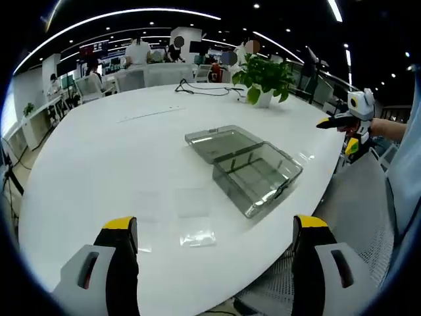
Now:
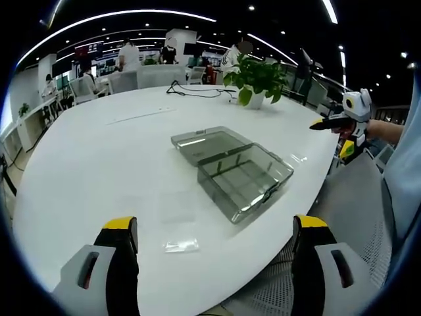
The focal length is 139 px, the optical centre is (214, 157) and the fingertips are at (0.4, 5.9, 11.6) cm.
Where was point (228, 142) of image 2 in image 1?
[240, 140]
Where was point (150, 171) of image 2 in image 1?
[165, 168]
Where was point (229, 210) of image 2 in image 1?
[245, 205]
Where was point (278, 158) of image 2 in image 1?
[288, 157]
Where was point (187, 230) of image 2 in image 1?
[203, 225]
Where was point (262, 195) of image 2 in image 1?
[273, 191]
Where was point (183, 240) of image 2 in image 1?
[200, 235]
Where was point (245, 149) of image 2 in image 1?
[256, 148]
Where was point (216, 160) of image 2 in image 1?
[230, 158]
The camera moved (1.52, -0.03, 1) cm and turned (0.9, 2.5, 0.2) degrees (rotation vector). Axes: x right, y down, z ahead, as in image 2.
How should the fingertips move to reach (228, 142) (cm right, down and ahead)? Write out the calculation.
Match in image 1: (240, 140)
Lens distortion: small
Without the rotation = (240, 140) rotated by (-0.9, -2.5, -0.2) degrees = (234, 142)
Shift in x = 234 - 228 = 6 px, too small to triangulate
Depth by eye ≈ 33.3 cm
Right of the camera = (x - centre x) · depth / focal length = (228 - 214) · 33.3 / 139 = 3.4 cm
Down from the camera = (y - centre y) · depth / focal length = (142 - 157) · 33.3 / 139 = -3.6 cm
Offset = (right, down, depth) - fingertips = (3.4, -3.6, 33.3) - (0.4, 5.9, 11.6) = (3.0, -9.5, 21.7) cm
Would closing now pinch that exact spot? no
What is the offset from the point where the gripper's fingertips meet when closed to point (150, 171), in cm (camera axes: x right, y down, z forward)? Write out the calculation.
Match in image 1: (165, 168)
Lens distortion: small
Without the rotation = (165, 168) rotated by (-0.9, -2.5, -0.2) degrees = (158, 171)
Shift in x = 158 - 150 = 8 px, too small to triangulate
Depth by eye ≈ 25.6 cm
Right of the camera ≈ -12.6 cm
Down from the camera ≈ 2.8 cm
Offset = (right, down, depth) - fingertips = (-12.6, 2.8, 25.6) - (0.4, 5.9, 11.6) = (-13.0, -3.1, 14.0) cm
Would closing now pinch that exact spot? no
